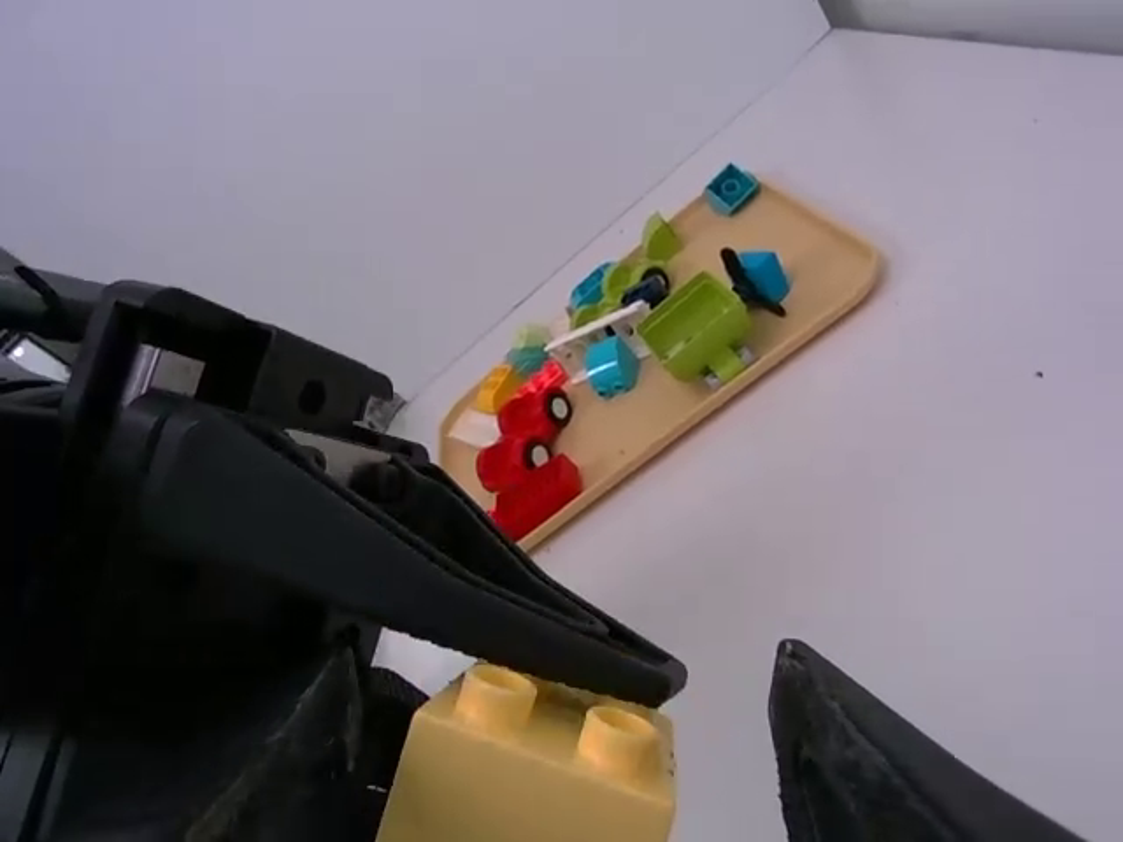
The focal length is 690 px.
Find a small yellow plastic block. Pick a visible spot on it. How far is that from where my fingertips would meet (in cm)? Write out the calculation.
Where the fingertips would meet: pixel (568, 681), depth ≈ 9.5 cm
Small yellow plastic block: pixel (529, 779), depth ≈ 8.0 cm
Ahead = object depth - fingertip depth = 8.0 - 9.5 = -1.5 cm
Right of the fingertips ≈ -0.5 cm
Down from the fingertips ≈ 0.6 cm
Total distance = √(ahead² + right² + down²) = √((-1.5)² + (-0.5)² + 0.6²) = 1.7 cm
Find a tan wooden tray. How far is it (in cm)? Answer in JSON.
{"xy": [823, 262], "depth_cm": 46.3}
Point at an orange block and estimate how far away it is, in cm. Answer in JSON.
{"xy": [495, 388], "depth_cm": 64.1}
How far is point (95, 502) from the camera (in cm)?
10.4
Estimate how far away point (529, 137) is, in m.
0.696
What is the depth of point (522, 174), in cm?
71.4
